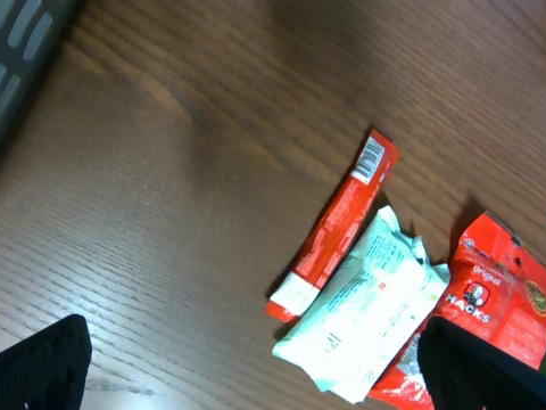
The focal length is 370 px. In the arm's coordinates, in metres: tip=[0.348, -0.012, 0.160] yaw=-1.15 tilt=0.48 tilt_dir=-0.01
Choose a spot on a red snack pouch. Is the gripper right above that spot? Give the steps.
Red snack pouch: pixel (333, 234)
Going straight down, the gripper lands at: (198, 248)
Gap right in the image ≈ 0.096 m
Gap up in the image ≈ 0.011 m
Image right, in the arm's axes = (cos(yaw), sin(yaw)) = (cos(-1.15), sin(-1.15)) = (0.408, -0.913)
Image up, in the arm's axes = (-sin(yaw), cos(yaw)) = (0.913, 0.408)
Move = gap right × image right + gap up × image up = 0.096 × (0.408, -0.913) + 0.011 × (0.913, 0.408) = (0.049, -0.083) m
New position = tip + move = (0.348, -0.012) + (0.049, -0.083) = (0.397, -0.095) m
Length of the move = √(0.049² + (-0.083)²) = 0.096 m
Lined up (within 0.02 m)? 0.096 ≥ 0.02, so no
